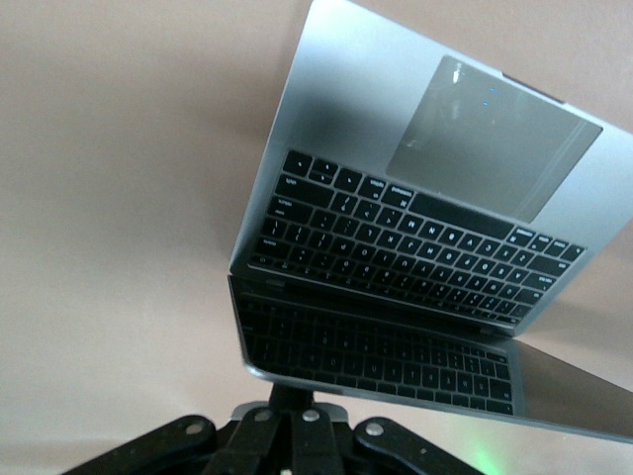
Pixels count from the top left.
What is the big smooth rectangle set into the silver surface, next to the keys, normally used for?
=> Moving the cursor and clicking
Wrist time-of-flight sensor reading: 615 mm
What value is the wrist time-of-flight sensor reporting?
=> 615 mm
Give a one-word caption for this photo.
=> Laptop
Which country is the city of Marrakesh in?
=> Marrakesh is in Morocco.
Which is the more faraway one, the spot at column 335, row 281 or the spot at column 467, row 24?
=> the spot at column 335, row 281
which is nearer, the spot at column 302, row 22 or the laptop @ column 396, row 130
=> the spot at column 302, row 22
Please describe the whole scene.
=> An open silver laptop with black keys sits at an angle on a plain, pale surface, and its dark, glossy screen reflects the keyboard. Black gripper parts with metal fasteners show at the bottom edge, and there is a patch of green light near the lower right.
